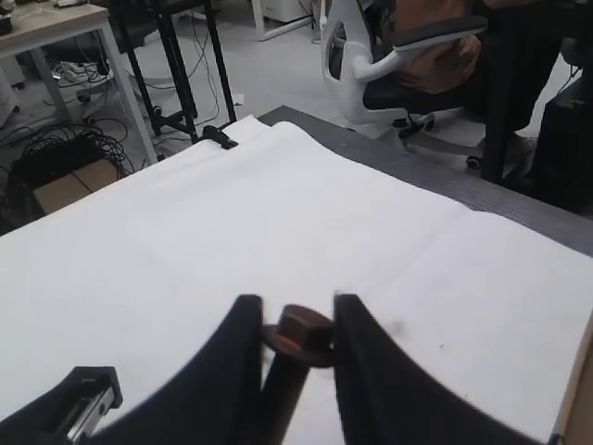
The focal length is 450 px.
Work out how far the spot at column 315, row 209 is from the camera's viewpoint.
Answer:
That's 0.53 meters.
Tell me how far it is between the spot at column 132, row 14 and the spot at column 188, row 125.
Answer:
approx 0.59 meters
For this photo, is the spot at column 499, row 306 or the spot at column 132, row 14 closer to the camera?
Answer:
That's the spot at column 499, row 306.
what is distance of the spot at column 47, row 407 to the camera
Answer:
About 0.18 meters.
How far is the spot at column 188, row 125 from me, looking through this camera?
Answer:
2.04 meters from the camera.
